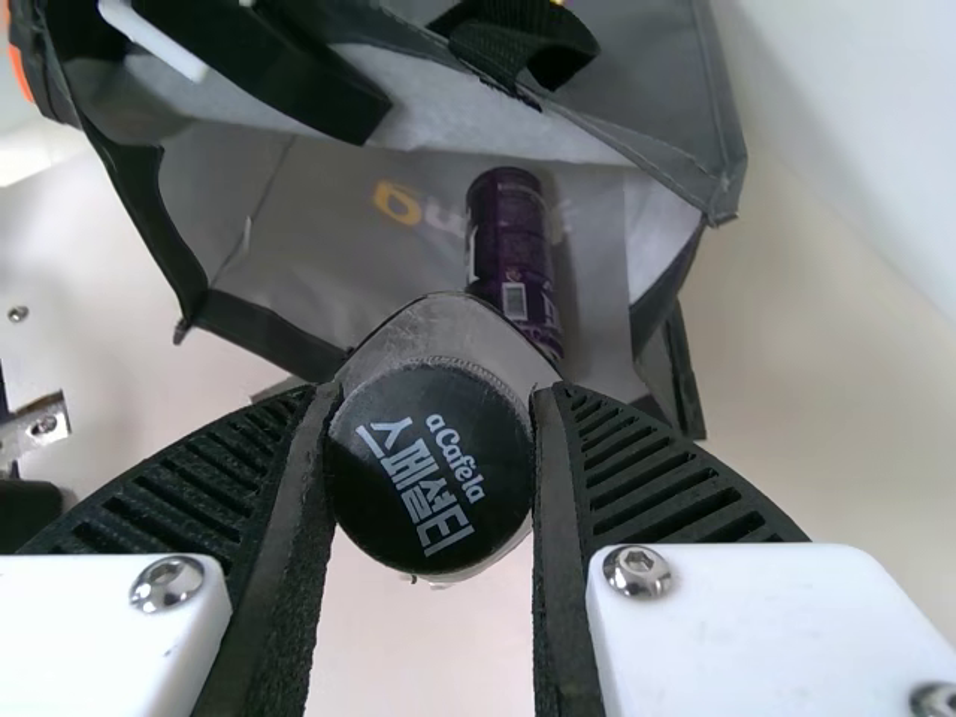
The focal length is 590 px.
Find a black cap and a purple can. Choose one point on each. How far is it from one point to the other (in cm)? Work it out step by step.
Black cap: pixel (429, 451), depth ≈ 10.1 cm
Purple can: pixel (510, 247), depth ≈ 35.2 cm
Offset in the image plane ≈ 8.6 cm
Depth offset = 35.2 - 10.1 = 25.1 cm
Distance = √(offset in the image plane² + depth offset²) = √(8.6² + 25.1²) = 26.5 cm
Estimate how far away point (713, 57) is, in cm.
25.7
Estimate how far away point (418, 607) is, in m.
0.340
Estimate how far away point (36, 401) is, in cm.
42.3
